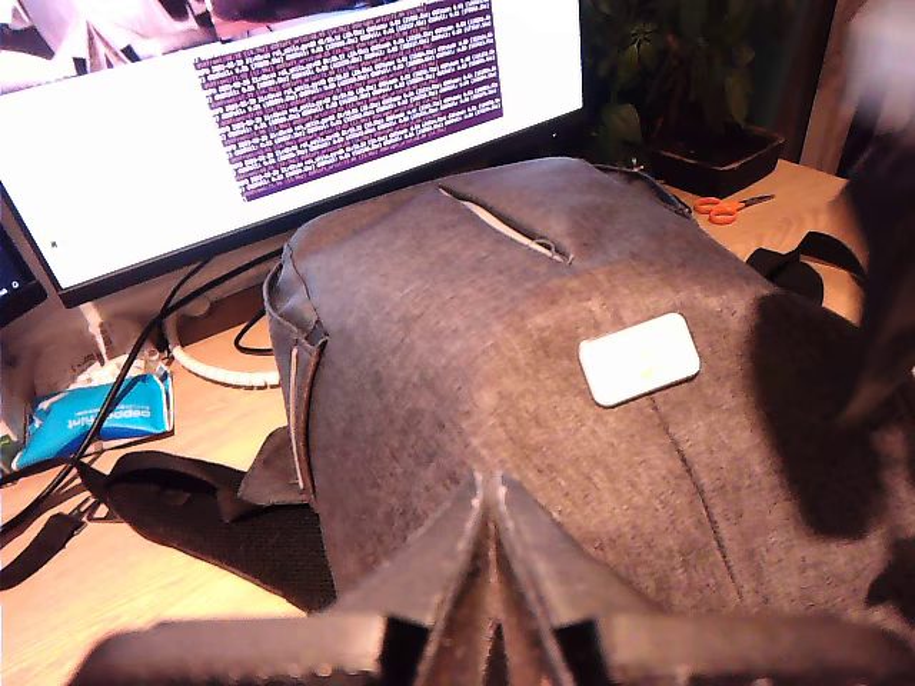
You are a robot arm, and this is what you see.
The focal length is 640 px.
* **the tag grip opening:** 2.8 cm
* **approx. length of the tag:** 4.9 cm
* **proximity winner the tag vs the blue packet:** The tag
